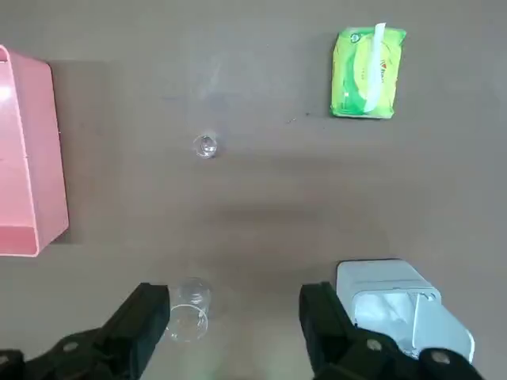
[INFO] required jaw opening for the yellow-green tissue pack located at (367,55) (mm): 99
